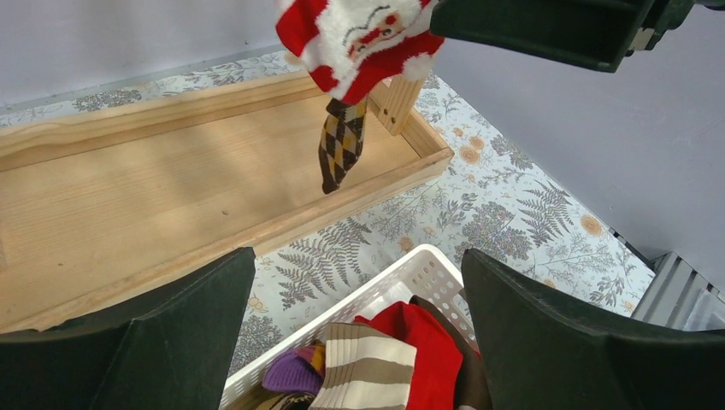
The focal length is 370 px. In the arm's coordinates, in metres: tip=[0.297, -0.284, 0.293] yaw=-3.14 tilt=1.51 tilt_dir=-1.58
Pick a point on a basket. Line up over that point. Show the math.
Basket: pixel (424, 275)
Where the gripper would land: (297, 374)
Offset right in the picture ~ 0.136 m
Offset up in the picture ~ 0.119 m
Picture right, in the arm's axes = (cos(yaw), sin(yaw)) = (cos(-3.14), sin(-3.14)) = (-1.000, -0.002)
Picture up, in the arm's axes = (-sin(yaw), cos(yaw)) = (0.002, -1.000)
Move = offset right * picture right + offset up * picture up = 0.136 * (-1.000, -0.002) + 0.119 * (0.002, -1.000) = (-0.136, -0.119) m
New position = tip + move = (0.297, -0.284) + (-0.136, -0.119) = (0.161, -0.403) m
Distance to move = sqrt((-0.136)**2 + (-0.119)**2) = 0.181 m
Lined up to begin with (within 0.02 m)? 0.181 >= 0.02, so no
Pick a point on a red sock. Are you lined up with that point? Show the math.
Red sock: pixel (403, 320)
Where the gripper would land: (297, 374)
Offset right in the picture ~ 0.093 m
Offset up in the picture ~ 0.048 m
Picture right, in the arm's axes = (cos(yaw), sin(yaw)) = (cos(-3.14), sin(-3.14)) = (-1.000, -0.002)
Picture up, in the arm's axes = (-sin(yaw), cos(yaw)) = (0.002, -1.000)
Move = offset right * picture right + offset up * picture up = 0.093 * (-1.000, -0.002) + 0.048 * (0.002, -1.000) = (-0.093, -0.048) m
New position = tip + move = (0.297, -0.284) + (-0.093, -0.048) = (0.204, -0.332) m
Distance to move = sqrt((-0.093)**2 + (-0.048)**2) = 0.105 m
Lined up (within 0.02 m)? 0.105 >= 0.02, so no
